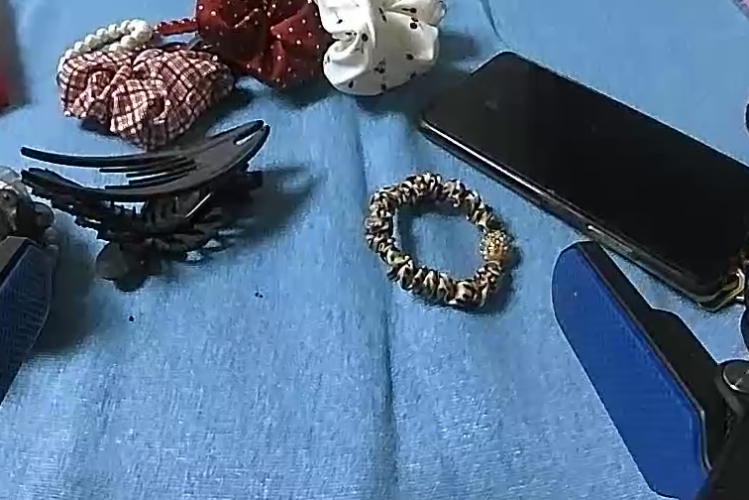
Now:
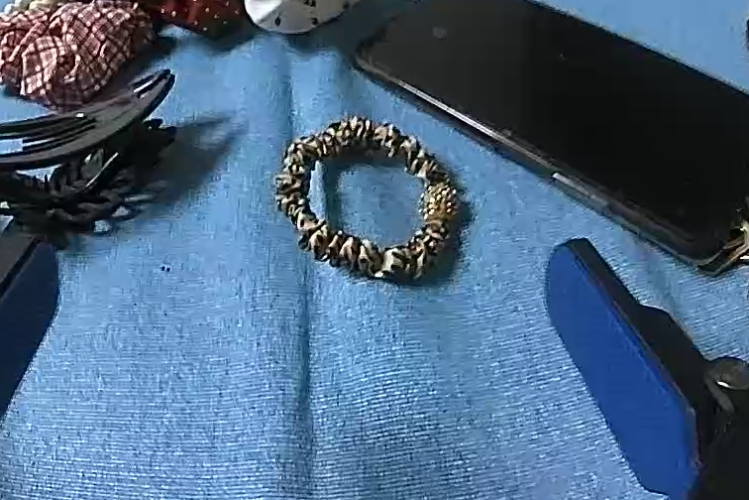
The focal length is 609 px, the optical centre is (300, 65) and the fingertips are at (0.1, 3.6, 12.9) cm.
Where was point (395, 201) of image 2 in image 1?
[458, 244]
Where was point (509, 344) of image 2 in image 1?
[552, 361]
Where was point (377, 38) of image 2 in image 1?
[436, 105]
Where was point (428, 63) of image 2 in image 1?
[483, 130]
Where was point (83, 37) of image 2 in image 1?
[171, 83]
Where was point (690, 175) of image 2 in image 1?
[696, 230]
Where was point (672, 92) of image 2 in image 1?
[684, 164]
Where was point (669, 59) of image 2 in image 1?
[682, 134]
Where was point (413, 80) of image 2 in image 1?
[472, 144]
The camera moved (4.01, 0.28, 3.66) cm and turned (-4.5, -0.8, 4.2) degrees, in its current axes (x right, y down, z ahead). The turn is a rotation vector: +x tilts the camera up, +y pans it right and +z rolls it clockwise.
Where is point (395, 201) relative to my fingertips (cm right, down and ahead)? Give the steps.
In image 1: (458, 244)
Lens distortion: too large to triangulate
Depth by eye ≈ 20.4 cm
Right of the camera ≈ 3.3 cm
Down from the camera ≈ 4.7 cm
Offset = (right, down, depth) - fingertips = (3.3, 4.7, 20.4) - (0.1, 3.6, 12.9) = (3.2, 1.1, 7.5) cm
Would the fingertips close on that exact spot? no
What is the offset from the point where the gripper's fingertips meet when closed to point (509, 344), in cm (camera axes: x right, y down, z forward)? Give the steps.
In image 1: (552, 361)
Lens distortion: too large to triangulate
Depth by eye ≈ 15.7 cm
Right of the camera ≈ 6.1 cm
Down from the camera ≈ 8.1 cm
Offset = (right, down, depth) - fingertips = (6.1, 8.1, 15.7) - (0.1, 3.6, 12.9) = (6.0, 4.5, 2.8) cm
Would the fingertips close on that exact spot? no
